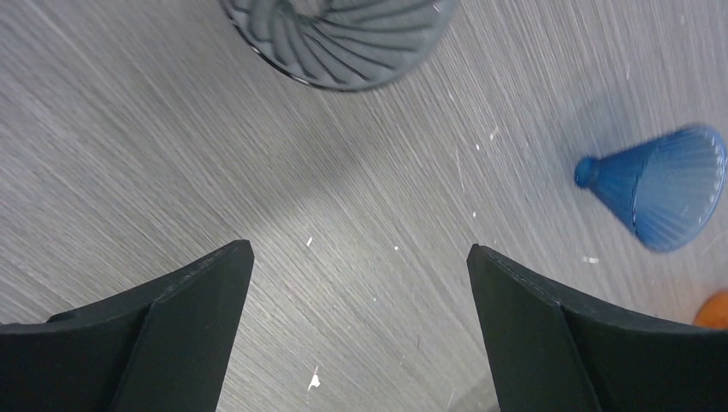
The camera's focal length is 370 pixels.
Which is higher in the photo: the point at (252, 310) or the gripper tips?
The gripper tips
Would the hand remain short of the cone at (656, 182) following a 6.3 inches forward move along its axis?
No
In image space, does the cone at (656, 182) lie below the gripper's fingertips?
No
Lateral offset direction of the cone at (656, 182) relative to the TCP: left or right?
Right
